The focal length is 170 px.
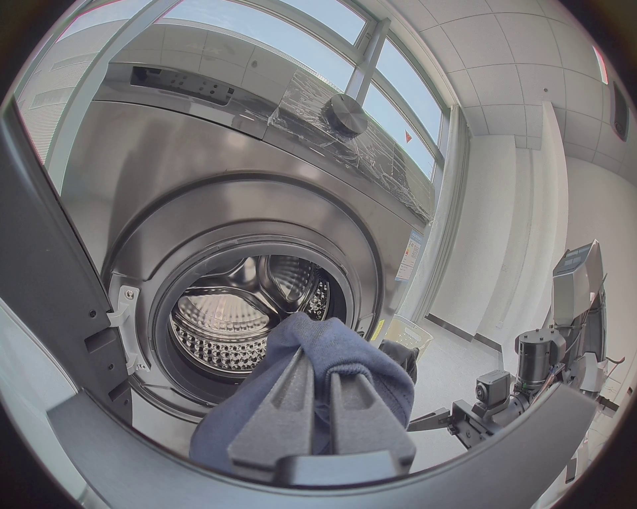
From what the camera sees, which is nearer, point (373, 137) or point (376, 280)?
point (373, 137)

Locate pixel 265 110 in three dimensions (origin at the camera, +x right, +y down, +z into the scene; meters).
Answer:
(-0.052, -0.144, 0.137)

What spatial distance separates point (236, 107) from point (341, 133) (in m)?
0.122

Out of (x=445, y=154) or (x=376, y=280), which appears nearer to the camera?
(x=376, y=280)

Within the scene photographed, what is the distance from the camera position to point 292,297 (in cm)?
57.8

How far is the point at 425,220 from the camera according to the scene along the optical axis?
1.083 ft

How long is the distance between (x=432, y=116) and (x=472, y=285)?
203.3 cm

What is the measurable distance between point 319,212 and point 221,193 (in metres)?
0.117

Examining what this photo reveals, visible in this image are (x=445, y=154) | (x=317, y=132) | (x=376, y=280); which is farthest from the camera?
(x=445, y=154)

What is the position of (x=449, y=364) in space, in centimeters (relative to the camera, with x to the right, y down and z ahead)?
(107.6, 90.7, 103.5)

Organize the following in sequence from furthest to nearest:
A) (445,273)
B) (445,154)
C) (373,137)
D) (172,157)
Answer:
(445,273) > (445,154) > (373,137) > (172,157)

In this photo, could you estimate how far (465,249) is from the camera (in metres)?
1.744

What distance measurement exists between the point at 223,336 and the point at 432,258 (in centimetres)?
183.6

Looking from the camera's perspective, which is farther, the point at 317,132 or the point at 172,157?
the point at 317,132

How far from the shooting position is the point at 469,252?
170.3cm

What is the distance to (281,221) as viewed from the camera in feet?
0.647

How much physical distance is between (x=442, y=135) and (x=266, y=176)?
250.6cm

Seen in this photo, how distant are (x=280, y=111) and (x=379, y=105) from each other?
1388 millimetres

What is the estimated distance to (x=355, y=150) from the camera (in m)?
0.198

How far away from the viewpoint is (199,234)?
0.506 feet

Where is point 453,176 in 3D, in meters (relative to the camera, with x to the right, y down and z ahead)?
(1.418, -0.816, 1.425)

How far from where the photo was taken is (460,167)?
152.7 centimetres

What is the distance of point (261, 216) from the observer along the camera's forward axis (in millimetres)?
184
